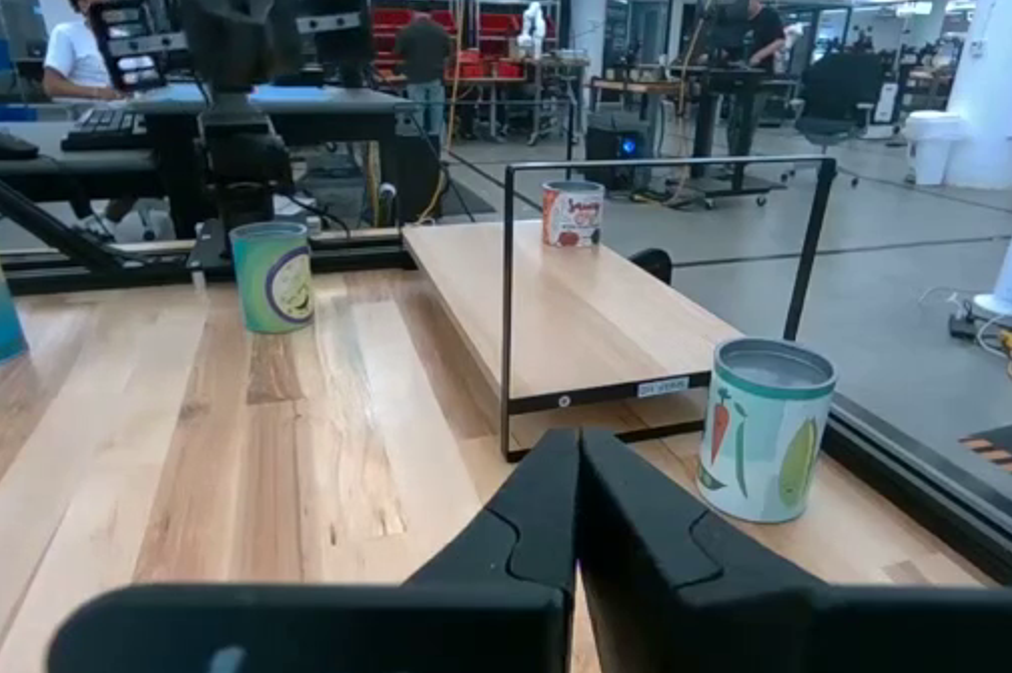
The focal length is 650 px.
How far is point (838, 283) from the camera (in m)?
3.365
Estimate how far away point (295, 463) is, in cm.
39.9
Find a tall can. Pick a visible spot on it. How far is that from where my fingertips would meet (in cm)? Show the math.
Where the fingertips would meet: pixel (581, 455), depth ≈ 10.9 cm
Tall can: pixel (269, 243), depth ≈ 54.4 cm
Ahead = object depth - fingertip depth = 54.4 - 10.9 = 43.5 cm
Right of the fingertips ≈ -22.2 cm
Down from the fingertips ≈ -10.6 cm
Straight-line distance = sqrt(ahead^2 + right^2 + down^2) = sqrt(43.5^2 + (-22.2)^2 + (-10.6)^2) = 50.0 cm
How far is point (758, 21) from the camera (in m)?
4.054
